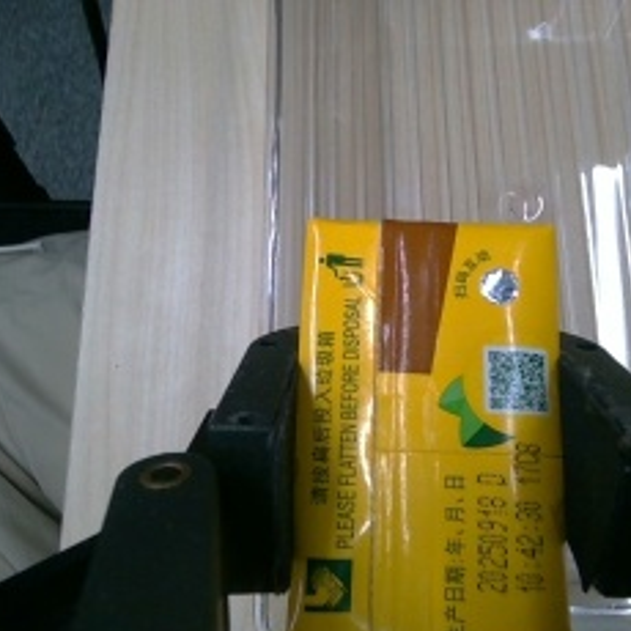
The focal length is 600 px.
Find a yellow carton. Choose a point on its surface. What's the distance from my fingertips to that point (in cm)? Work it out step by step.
Where the fingertips would meet: at (408, 375), depth ≈ 11.2 cm
Yellow carton: at (429, 569), depth ≈ 7.1 cm
Ahead = object depth - fingertip depth = 7.1 - 11.2 = -4.1 cm
Right of the fingertips ≈ -0.1 cm
Down from the fingertips ≈ 2.0 cm
Straight-line distance = √(ahead² + right² + down²) = √((-4.1)² + (-0.1)² + 2.0²) = 4.6 cm
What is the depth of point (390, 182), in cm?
22.2
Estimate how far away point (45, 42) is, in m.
0.968
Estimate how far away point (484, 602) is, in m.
0.070
